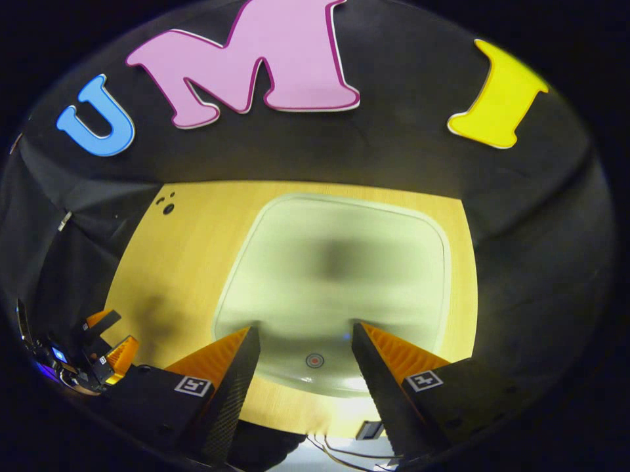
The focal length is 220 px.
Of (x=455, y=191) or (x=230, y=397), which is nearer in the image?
(x=230, y=397)

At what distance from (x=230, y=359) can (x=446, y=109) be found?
0.418 metres

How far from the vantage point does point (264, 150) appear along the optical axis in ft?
1.386

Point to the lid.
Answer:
[333,275]

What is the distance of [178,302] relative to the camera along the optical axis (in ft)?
1.448

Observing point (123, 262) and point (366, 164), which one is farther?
point (123, 262)

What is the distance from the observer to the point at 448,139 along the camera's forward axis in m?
0.287

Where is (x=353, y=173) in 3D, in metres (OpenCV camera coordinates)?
(0.093, -0.171, 0.485)

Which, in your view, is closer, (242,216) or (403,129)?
(403,129)

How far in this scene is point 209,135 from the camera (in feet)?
1.181

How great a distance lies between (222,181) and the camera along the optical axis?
0.631m

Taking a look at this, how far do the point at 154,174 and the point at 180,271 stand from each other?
406 mm

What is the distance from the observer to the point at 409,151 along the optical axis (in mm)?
355

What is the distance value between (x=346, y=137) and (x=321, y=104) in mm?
99

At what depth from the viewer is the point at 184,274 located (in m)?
0.485

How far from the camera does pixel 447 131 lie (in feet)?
0.879

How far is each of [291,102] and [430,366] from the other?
14.93 inches

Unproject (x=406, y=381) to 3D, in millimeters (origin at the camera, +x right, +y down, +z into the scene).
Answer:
(40, 68, 62)
